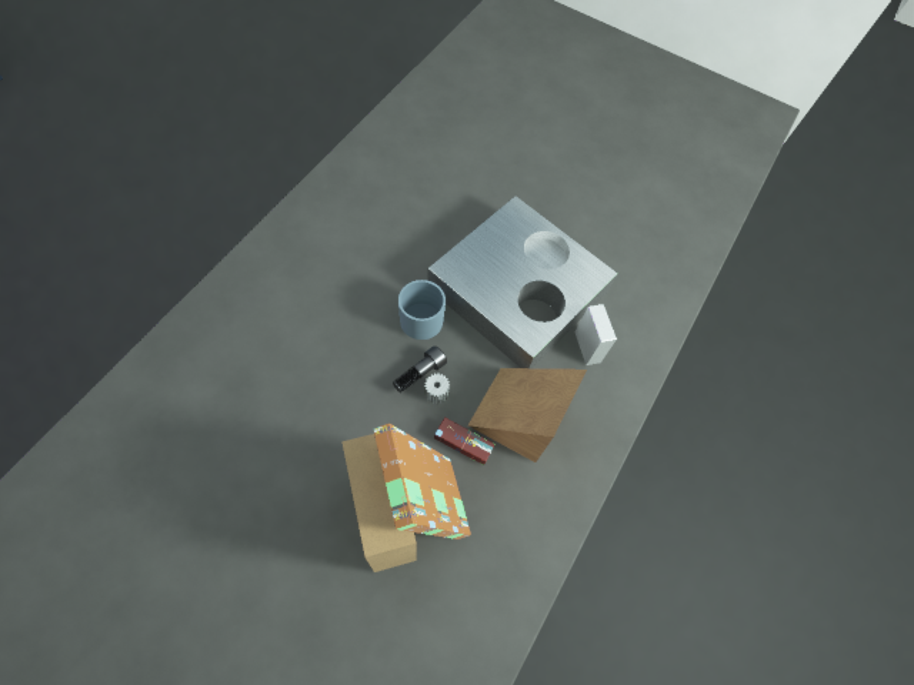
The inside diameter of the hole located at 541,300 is 0.05 m.
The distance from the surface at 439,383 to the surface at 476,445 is 0.08 m.
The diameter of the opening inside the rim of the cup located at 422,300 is 0.05 m.
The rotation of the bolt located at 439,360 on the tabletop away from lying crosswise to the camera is 41 deg.
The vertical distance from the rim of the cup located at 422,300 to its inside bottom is 0.05 m.
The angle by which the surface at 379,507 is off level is 0 deg.
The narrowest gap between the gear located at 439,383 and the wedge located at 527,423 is 0.03 m.
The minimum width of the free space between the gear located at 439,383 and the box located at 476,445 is 0.02 m.
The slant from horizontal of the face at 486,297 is 0 deg.
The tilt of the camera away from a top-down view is 27 deg.
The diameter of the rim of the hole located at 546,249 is 0.05 m.
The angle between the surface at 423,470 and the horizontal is 70 deg.
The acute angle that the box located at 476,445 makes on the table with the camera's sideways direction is 28 deg.
